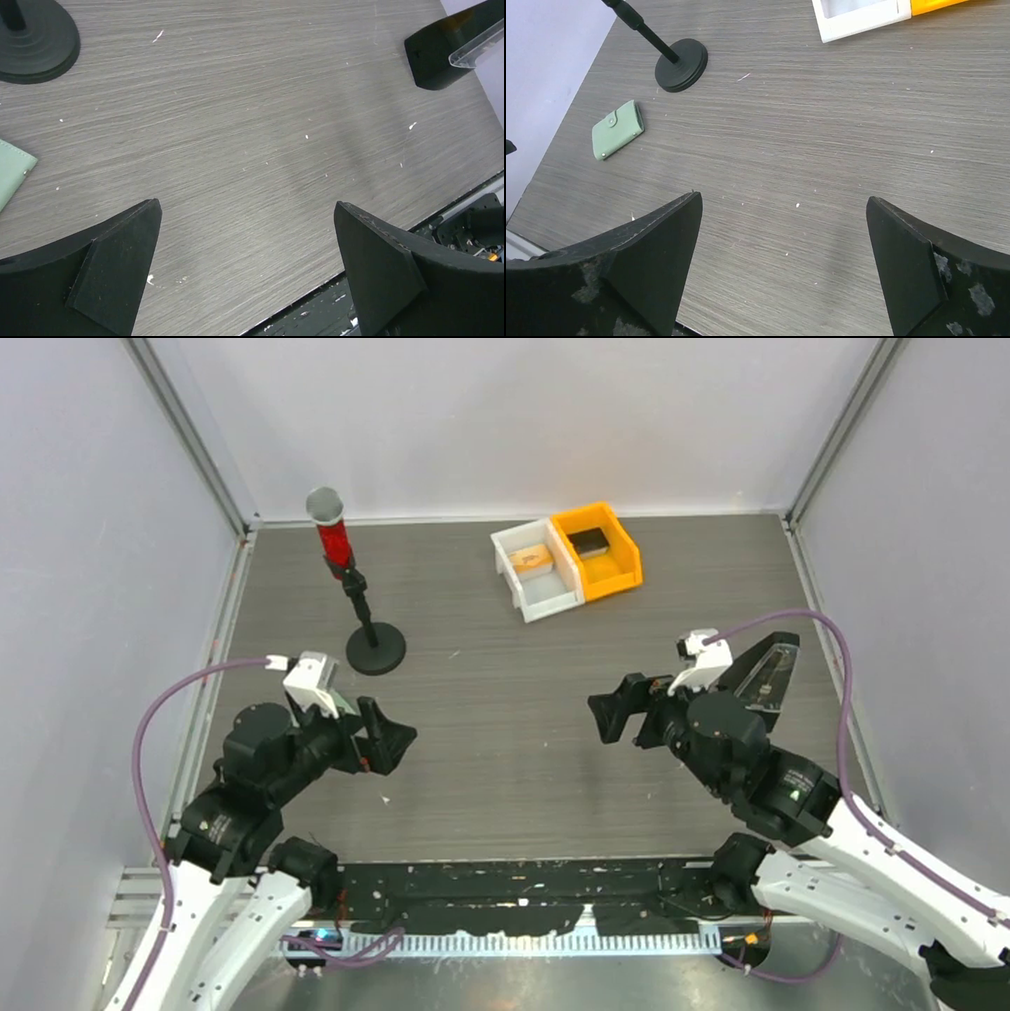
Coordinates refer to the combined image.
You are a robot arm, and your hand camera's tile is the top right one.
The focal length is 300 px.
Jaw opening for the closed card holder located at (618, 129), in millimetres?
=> 110 mm
